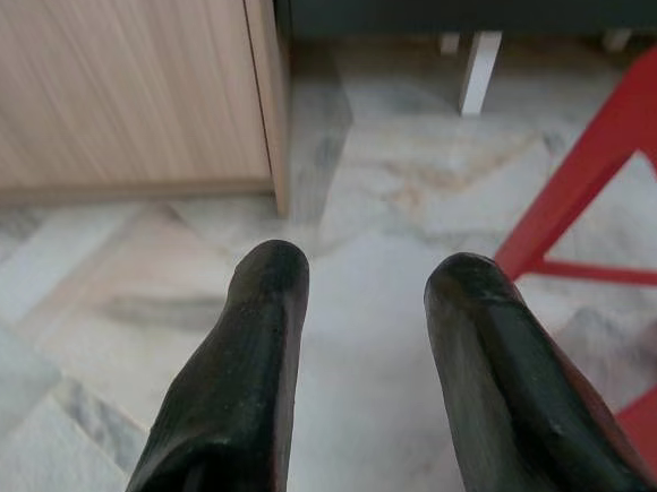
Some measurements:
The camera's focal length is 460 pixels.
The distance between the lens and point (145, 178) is 70 cm.
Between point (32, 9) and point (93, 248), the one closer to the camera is point (32, 9).
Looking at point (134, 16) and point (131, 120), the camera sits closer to point (134, 16).
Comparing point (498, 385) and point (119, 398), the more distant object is point (119, 398).
